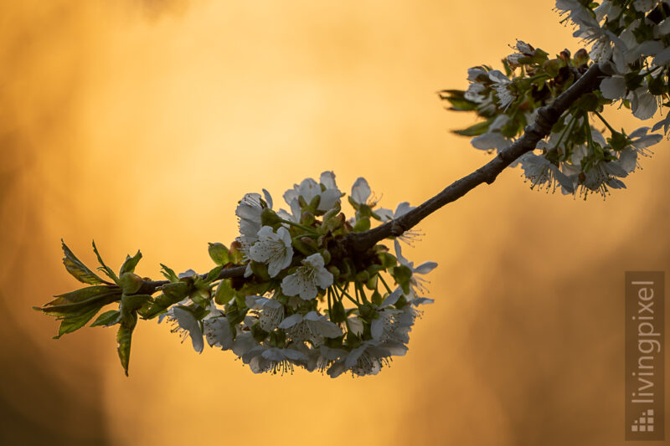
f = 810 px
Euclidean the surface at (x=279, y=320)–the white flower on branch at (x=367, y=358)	55 millimeters
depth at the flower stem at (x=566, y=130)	422 millimeters
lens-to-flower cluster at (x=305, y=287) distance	389 millimeters
